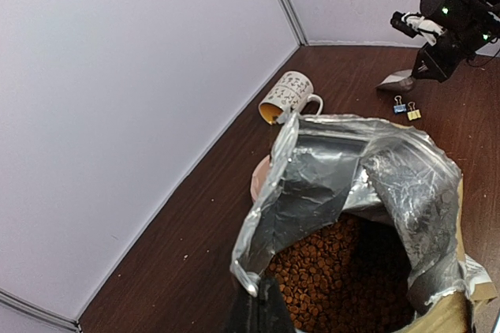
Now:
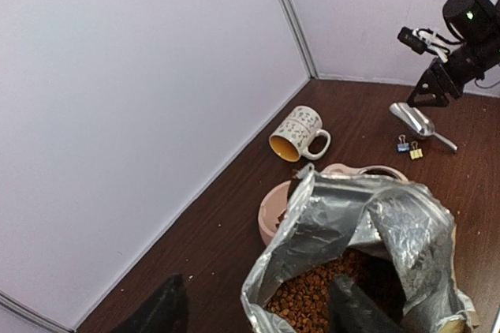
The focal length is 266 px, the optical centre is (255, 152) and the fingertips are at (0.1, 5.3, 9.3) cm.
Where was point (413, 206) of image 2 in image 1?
[414, 159]
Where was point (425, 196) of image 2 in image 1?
[427, 145]
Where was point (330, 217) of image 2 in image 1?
[319, 172]
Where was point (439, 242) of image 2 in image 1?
[446, 200]
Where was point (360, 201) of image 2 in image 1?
[353, 152]
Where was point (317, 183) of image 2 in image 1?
[302, 130]
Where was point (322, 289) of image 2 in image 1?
[319, 261]
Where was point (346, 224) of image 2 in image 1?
[339, 180]
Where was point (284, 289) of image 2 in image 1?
[278, 263]
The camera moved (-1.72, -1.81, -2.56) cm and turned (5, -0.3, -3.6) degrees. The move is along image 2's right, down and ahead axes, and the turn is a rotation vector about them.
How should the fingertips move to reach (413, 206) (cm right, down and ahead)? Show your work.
In image 1: (414, 159)
Lens distortion: too large to triangulate
Depth ~ 18.8 cm
Right of the camera ~ 12.9 cm
Down from the camera ~ 4.4 cm
Offset = (right, down, depth) - fingertips = (12.9, 4.4, 18.8) - (0.1, 5.3, 9.3) = (12.8, -0.9, 9.5) cm
Between the fingers? no
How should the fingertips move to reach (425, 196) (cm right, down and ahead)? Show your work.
In image 1: (427, 145)
Lens distortion: too large to triangulate
Depth ~ 18.2 cm
Right of the camera ~ 13.7 cm
Down from the camera ~ 3.5 cm
Offset = (right, down, depth) - fingertips = (13.7, 3.5, 18.2) - (0.1, 5.3, 9.3) = (13.6, -1.8, 8.9) cm
Between the fingers? no
